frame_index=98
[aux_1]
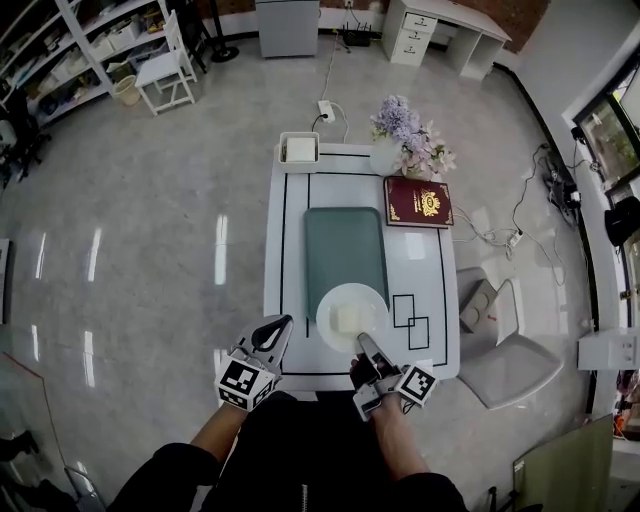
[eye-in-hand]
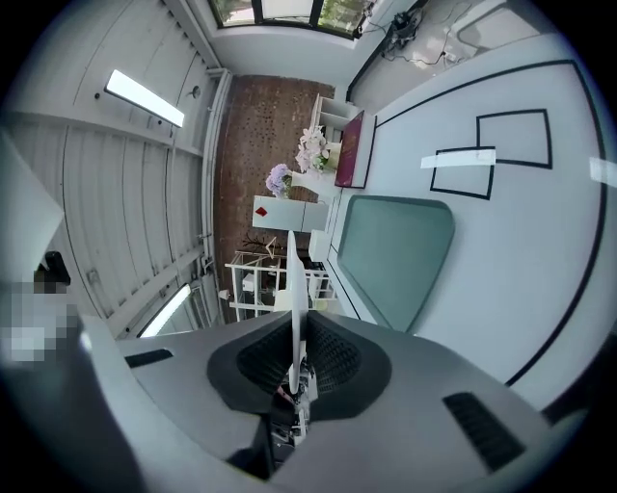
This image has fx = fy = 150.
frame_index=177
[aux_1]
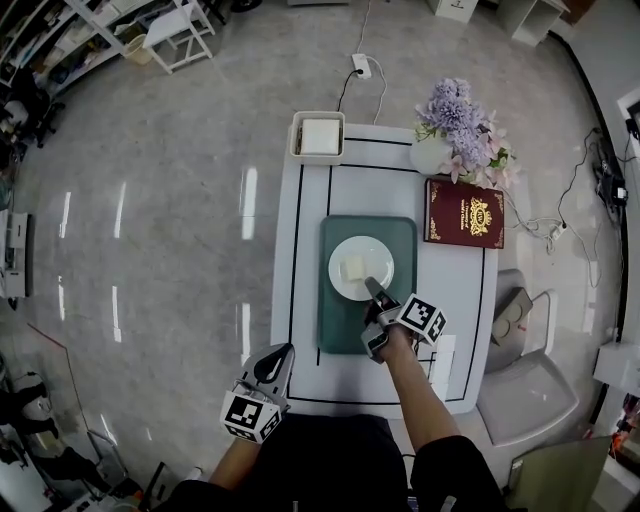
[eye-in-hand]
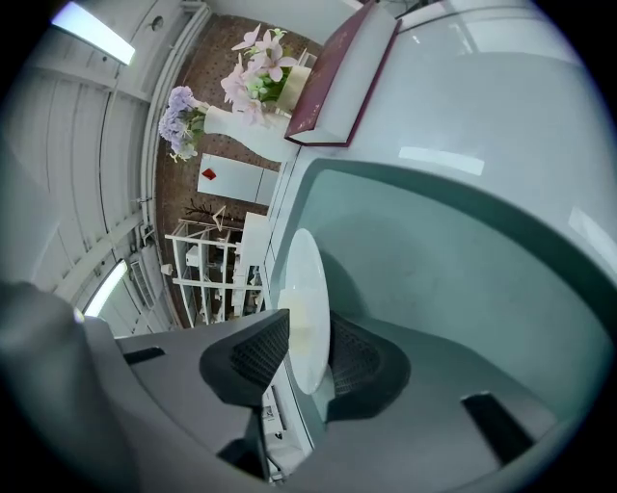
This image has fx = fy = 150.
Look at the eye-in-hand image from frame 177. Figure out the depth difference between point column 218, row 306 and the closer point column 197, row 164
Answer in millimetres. ~1479 mm.
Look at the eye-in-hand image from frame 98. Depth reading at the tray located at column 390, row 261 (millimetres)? ~270 mm.
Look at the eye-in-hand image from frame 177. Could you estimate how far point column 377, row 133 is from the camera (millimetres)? ~107 mm.
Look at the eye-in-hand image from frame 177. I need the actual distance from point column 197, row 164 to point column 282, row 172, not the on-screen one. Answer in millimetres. ~2587 mm.
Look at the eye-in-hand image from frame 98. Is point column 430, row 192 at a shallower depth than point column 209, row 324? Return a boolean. True
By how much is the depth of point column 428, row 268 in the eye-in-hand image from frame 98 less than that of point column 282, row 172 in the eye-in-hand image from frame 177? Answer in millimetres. 193 mm.
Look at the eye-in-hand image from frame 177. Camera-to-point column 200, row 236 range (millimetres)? ~2273 mm.
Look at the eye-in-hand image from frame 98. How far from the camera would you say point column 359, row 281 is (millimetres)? ~379 mm.
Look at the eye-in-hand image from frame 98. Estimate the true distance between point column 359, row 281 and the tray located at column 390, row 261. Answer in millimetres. ~131 mm.
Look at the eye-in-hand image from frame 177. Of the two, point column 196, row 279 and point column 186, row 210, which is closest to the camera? Point column 186, row 210.
